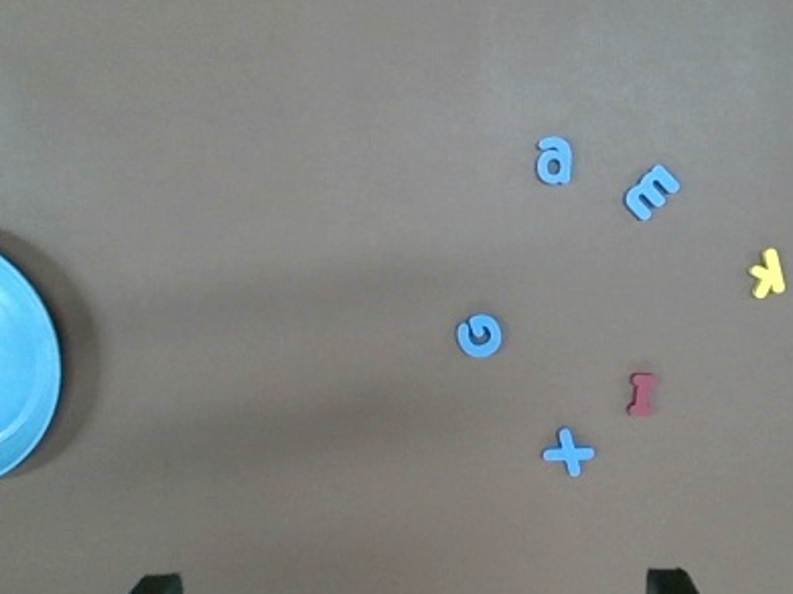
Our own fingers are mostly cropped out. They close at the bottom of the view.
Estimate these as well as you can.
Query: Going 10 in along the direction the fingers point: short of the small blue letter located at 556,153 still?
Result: Yes
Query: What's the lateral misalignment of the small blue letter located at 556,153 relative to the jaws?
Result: 3.0 in to the right
